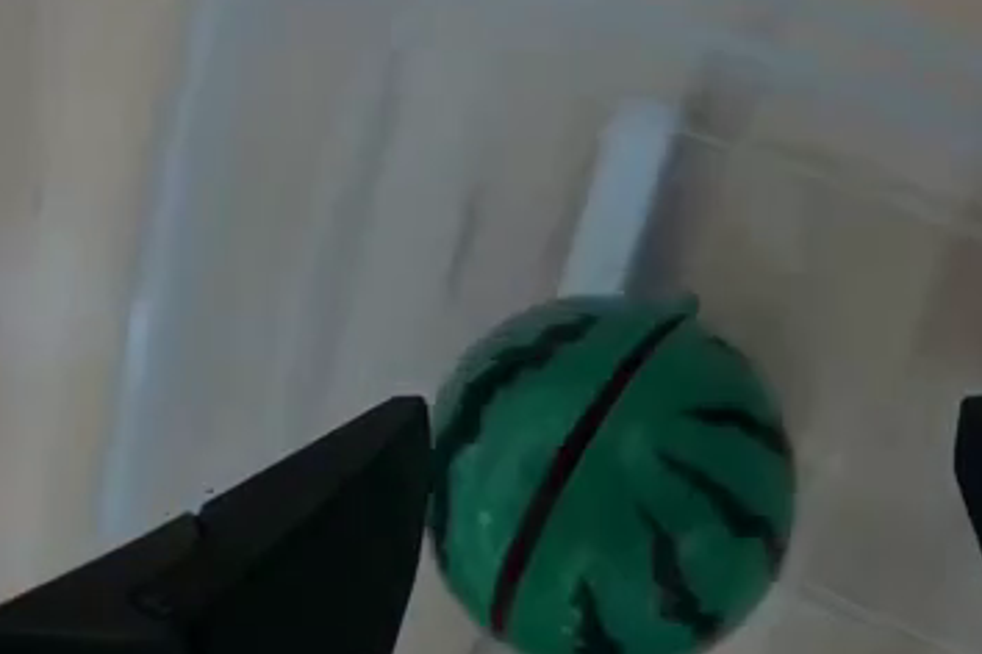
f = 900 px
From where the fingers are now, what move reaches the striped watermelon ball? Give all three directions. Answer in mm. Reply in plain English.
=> Seen from the gripper's frame, the fingertips reach the striped watermelon ball by moving 12 millimeters to the left, 12 millimeters down and 4 millimeters forward.
